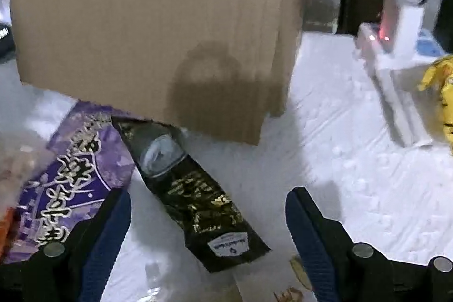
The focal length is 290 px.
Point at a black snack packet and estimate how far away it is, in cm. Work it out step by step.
Position in the image: (192, 193)
Edge pixels: (164, 205), (207, 173)
Size in pixels = sqrt((207 - 164)^2 + (205 - 173)^2) = 54 px
Actual size: about 3.3 cm
Distance = focal length * actual size / size in pixels = 290 * 3.3 / 54 = 17.7 cm
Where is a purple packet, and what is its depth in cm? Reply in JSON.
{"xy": [73, 178], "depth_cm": 20.2}
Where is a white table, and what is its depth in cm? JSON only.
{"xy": [354, 174], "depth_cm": 19.0}
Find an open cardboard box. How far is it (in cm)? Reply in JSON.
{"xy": [155, 41], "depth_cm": 19.0}
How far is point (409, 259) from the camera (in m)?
0.137
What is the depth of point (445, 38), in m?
0.227
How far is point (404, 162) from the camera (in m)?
0.187
